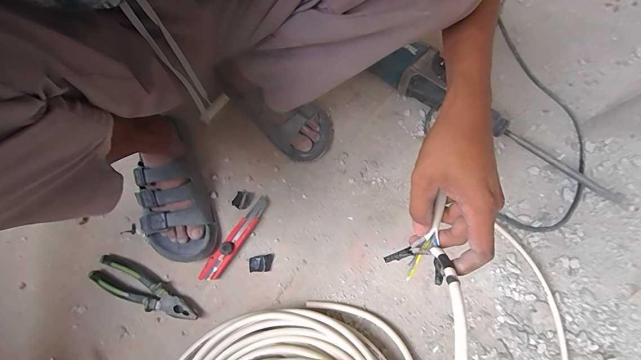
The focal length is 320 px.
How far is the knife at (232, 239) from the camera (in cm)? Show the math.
Edge pixels: (266, 196), (205, 279)
Physical size across the line of sight ≈ 17.9 cm
Size in pixels = sqrt((266 - 205)^2 + (279 - 196)^2) = 103 px
Distance from the camera = focal length * physical size / size in pixels = 320 * 17.9 / 103 = 55.6 cm
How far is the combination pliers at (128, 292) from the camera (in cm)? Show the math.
Edge pixels: (95, 270), (195, 319)
Physical size across the line of sight ≈ 18.4 cm
Size in pixels = sqrt((195 - 95)^2 + (319 - 270)^2) = 111 px
Distance from the camera = focal length * physical size / size in pixels = 320 * 18.4 / 111 = 53.0 cm
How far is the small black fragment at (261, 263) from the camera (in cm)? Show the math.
Edge pixels: (248, 260), (273, 260)
Physical size across the line of sight ≈ 4.2 cm
Size in pixels = 273 - 248 = 25 px
Distance from the camera = focal length * physical size / size in pixels = 320 * 4.2 / 25 = 53.8 cm
